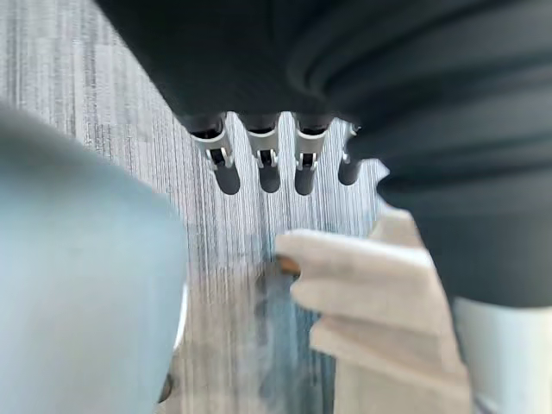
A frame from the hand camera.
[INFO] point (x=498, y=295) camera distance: 6.4 cm
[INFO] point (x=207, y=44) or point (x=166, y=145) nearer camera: point (x=207, y=44)
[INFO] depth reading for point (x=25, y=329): 11.5 cm
